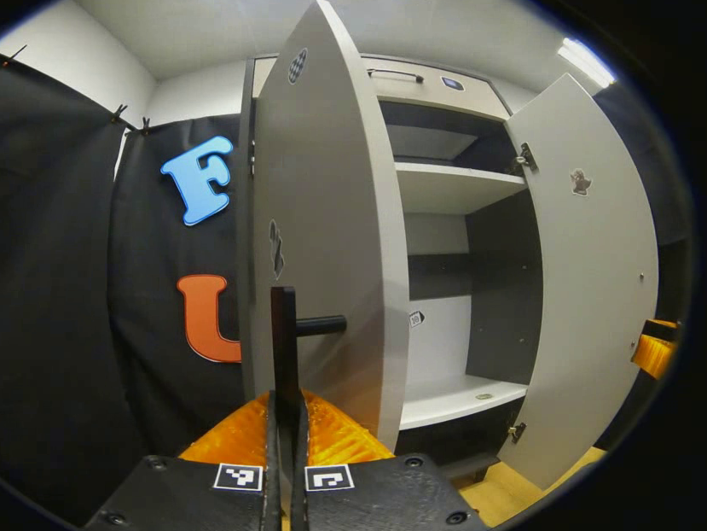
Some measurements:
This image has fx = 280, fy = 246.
| camera range to point column 375, row 330 (millimetres) | 120 |
| farther of point column 478, row 244 and point column 342, row 427 | point column 478, row 244 |
| point column 449, row 189 depth estimate (millimetres) | 407 |
| point column 463, row 163 distance from lens (millimetres) | 563 |
| point column 428, row 369 range from camera (millimetres) | 562 |
| point column 450, row 157 depth estimate (millimetres) | 564 |
